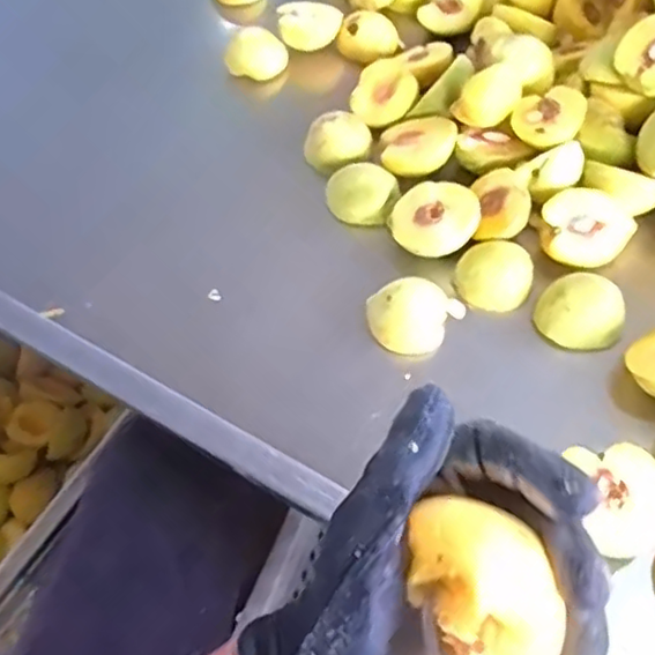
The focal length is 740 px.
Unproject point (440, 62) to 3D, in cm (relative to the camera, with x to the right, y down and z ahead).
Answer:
(10.4, -24.3, 66.0)

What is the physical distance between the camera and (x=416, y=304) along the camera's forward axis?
0.543 m

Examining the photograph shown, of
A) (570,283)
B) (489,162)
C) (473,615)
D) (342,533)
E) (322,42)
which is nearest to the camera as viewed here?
(473,615)

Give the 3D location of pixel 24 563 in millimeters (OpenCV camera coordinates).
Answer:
(-241, 188, 616)

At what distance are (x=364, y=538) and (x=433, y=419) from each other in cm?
4.9

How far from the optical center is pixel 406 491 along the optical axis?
10.60 inches

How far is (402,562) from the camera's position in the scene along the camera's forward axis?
27.0 cm

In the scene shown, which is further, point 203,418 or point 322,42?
point 322,42

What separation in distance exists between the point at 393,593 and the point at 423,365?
0.282m

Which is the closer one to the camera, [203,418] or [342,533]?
[342,533]

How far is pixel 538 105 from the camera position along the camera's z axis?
1.948ft

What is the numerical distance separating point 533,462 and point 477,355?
278 millimetres

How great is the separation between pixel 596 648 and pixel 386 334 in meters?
0.312

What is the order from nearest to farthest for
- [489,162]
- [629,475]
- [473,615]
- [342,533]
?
[473,615], [342,533], [629,475], [489,162]

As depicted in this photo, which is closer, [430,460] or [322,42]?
[430,460]

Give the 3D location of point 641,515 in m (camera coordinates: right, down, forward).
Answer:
(0.187, 0.112, 0.436)

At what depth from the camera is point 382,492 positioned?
0.271 m

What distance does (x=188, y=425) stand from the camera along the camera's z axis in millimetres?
472

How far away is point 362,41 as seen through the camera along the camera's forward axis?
0.725 metres

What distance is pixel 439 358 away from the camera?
1.767 feet

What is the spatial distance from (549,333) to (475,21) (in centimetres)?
35.5

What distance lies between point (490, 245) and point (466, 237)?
2.0cm

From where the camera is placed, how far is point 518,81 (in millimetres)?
614
